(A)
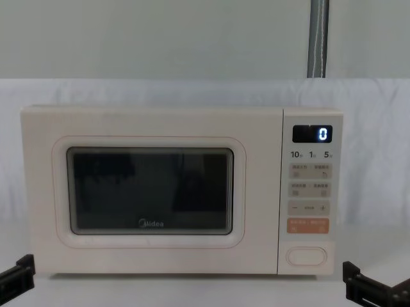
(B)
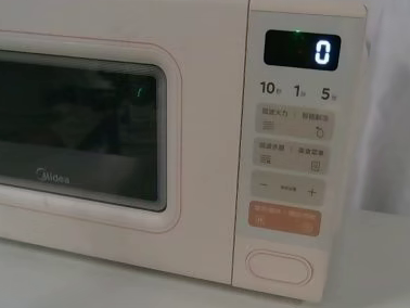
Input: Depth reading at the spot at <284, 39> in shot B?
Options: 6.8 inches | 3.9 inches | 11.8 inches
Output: 11.8 inches
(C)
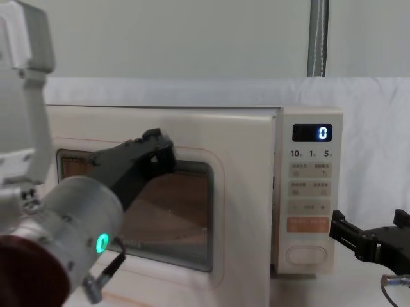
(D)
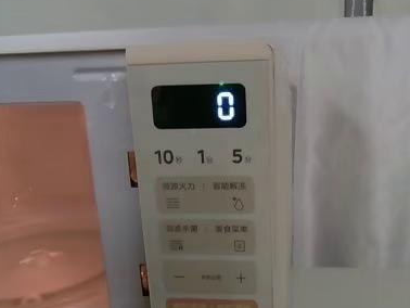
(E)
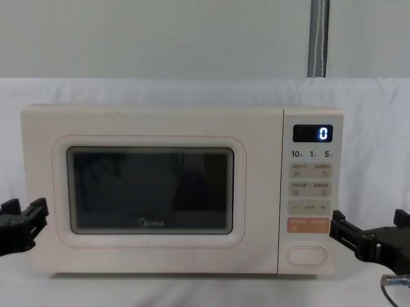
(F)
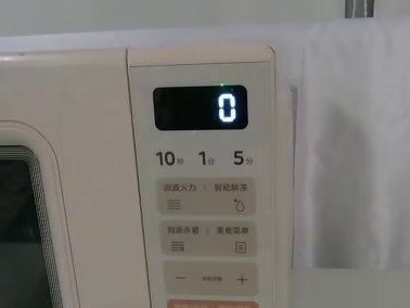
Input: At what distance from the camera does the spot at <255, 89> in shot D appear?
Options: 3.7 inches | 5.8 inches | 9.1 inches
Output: 9.1 inches
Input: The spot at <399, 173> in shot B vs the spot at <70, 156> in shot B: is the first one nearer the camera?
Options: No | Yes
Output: No
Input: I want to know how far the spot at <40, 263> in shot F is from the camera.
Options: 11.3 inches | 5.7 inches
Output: 11.3 inches
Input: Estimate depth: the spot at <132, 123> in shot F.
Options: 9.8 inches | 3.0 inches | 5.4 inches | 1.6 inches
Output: 9.8 inches
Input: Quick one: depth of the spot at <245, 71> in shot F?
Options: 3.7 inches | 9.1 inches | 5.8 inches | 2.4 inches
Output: 9.1 inches
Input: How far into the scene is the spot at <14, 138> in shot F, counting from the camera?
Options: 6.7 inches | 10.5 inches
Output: 10.5 inches
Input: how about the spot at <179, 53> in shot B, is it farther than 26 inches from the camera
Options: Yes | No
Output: No
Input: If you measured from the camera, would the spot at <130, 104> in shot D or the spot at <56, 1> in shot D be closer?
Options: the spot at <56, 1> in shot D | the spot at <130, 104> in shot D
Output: the spot at <130, 104> in shot D
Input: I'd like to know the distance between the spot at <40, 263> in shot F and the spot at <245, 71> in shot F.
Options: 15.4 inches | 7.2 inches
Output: 7.2 inches
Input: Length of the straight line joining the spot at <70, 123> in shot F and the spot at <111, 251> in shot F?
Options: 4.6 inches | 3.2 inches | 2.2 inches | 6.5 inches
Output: 3.2 inches
